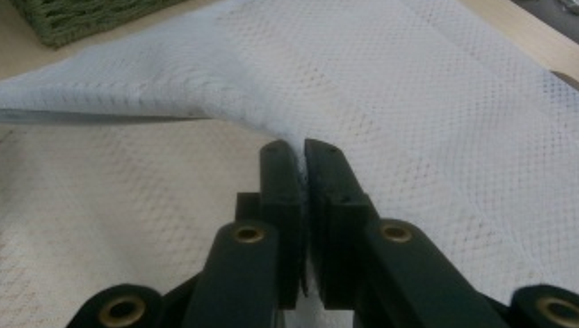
Q1. what is distance of the surface at x=79, y=134 to the camera
A rough figure will do.
A1. Depth: 22 centimetres.

Q2. For this image, determine the depth of the surface at x=6, y=25. A rough figure will do.
A2. Estimated at 25 centimetres.

Q3. Nearer to camera: the surface at x=314, y=52, or the surface at x=250, y=204?
A3. The surface at x=250, y=204 is closer to the camera.

Q4. Is the surface at x=109, y=134 less than 13 centimetres away from where the picture was taken? Return a boolean.
A4. False

Q5. What is the depth value of the surface at x=432, y=15? A rough figure will do.
A5. 36 centimetres from the camera.

